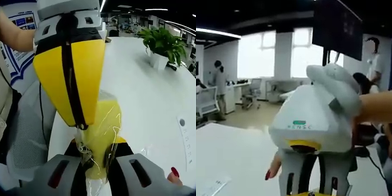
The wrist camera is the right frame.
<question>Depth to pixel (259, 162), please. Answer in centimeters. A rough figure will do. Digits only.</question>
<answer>59</answer>
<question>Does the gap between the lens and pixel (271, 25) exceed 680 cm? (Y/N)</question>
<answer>N.</answer>
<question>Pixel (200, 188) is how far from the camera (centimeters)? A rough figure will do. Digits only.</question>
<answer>39</answer>
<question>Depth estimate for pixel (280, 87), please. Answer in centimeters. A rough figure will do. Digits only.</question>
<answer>502</answer>
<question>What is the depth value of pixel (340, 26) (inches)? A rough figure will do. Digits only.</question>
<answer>33</answer>
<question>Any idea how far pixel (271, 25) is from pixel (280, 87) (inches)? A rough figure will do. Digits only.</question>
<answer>85</answer>
